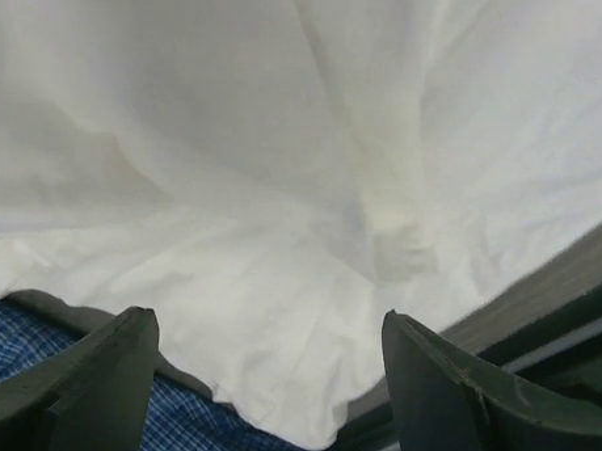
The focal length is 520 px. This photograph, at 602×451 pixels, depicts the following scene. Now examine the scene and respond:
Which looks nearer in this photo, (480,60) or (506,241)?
(480,60)

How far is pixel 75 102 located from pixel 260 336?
0.153 meters

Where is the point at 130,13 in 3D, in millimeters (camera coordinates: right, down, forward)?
(-58, -72, 176)

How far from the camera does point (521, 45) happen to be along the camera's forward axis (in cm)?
15.8

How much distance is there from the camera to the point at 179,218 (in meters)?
0.231

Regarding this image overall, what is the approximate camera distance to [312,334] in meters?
0.272

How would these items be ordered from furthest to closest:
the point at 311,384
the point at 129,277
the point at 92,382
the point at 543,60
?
the point at 311,384 → the point at 129,277 → the point at 543,60 → the point at 92,382

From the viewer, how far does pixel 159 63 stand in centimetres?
18.6

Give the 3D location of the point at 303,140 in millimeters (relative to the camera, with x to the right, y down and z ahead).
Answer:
(1, -32, 196)

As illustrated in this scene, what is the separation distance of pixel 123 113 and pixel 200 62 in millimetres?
35

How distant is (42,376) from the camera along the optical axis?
0.087 meters

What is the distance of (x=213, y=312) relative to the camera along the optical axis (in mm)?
275

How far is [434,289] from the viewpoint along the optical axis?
0.769 feet

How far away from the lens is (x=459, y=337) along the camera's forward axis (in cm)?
26.7

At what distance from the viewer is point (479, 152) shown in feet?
0.604

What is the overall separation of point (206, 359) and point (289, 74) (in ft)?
0.612

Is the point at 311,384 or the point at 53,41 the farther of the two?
the point at 311,384

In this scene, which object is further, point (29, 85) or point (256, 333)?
point (256, 333)

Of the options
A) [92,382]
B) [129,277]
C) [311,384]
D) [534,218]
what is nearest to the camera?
[92,382]

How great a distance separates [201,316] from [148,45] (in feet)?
0.486

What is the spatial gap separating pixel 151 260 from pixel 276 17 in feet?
0.443

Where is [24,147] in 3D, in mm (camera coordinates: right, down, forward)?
(-100, -28, 183)

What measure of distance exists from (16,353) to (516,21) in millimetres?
318
